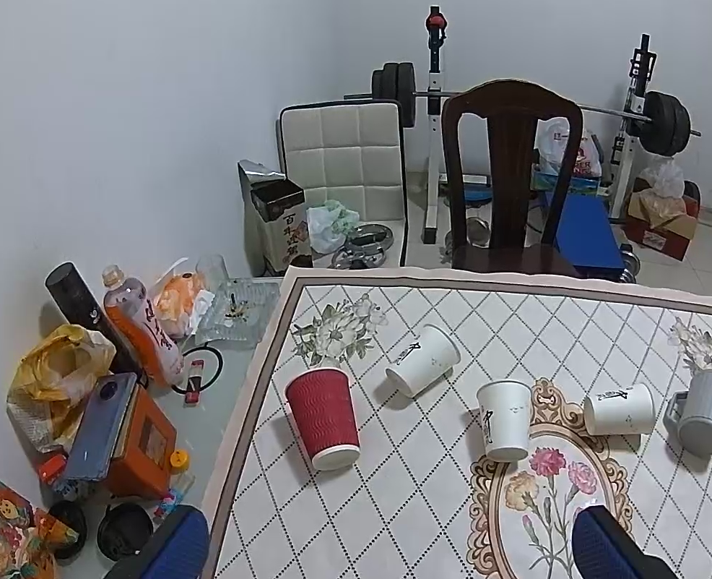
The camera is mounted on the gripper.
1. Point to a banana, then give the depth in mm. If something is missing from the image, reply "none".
none
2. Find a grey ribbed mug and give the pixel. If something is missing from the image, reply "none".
column 702, row 410
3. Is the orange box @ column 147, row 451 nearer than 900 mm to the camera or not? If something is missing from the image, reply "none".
yes
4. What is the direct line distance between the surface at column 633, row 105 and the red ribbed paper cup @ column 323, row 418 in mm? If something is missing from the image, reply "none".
It's about 2146 mm.
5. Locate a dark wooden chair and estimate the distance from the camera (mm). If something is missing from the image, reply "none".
column 511, row 170, 1255 mm
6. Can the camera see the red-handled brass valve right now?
no
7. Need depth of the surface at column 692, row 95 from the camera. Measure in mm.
Roughly 1773 mm from the viewpoint.
